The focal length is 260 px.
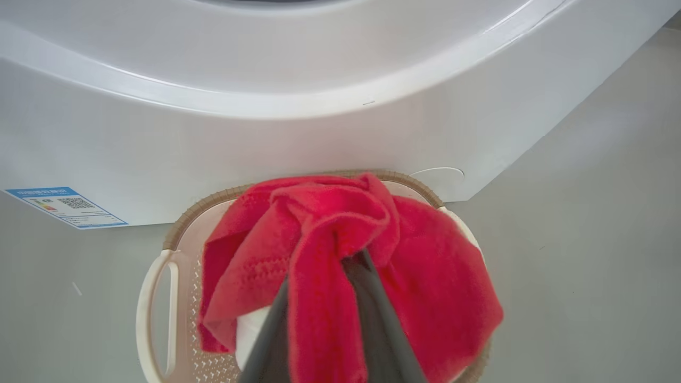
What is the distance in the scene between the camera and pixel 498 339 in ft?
1.219

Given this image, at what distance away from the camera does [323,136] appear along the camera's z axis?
242 mm

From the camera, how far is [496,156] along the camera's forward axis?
0.889 ft

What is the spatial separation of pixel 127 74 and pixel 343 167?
0.203m

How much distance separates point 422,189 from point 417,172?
21 millimetres

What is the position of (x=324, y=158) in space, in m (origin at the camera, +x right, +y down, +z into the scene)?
(-0.018, -0.047, 0.269)

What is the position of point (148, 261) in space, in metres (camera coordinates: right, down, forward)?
(-0.272, 0.081, 0.354)

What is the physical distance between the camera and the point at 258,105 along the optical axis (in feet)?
0.690

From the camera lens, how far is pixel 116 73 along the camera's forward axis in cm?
18.9

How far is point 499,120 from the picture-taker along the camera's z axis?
0.229 meters

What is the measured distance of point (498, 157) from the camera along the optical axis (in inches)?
10.73

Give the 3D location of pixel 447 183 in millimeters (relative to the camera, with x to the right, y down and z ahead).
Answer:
(131, -25, 319)

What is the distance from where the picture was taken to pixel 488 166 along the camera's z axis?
0.937ft

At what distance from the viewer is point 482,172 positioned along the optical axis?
0.297m
